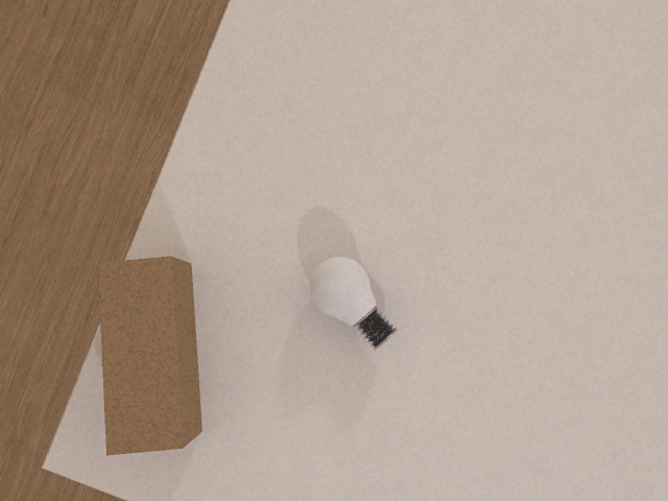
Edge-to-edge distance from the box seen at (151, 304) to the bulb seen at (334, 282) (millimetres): 99
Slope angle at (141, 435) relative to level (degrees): 0
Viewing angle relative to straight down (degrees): 6
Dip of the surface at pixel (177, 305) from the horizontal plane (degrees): 89
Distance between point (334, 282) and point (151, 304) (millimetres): 137
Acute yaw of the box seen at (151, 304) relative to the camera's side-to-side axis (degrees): 85
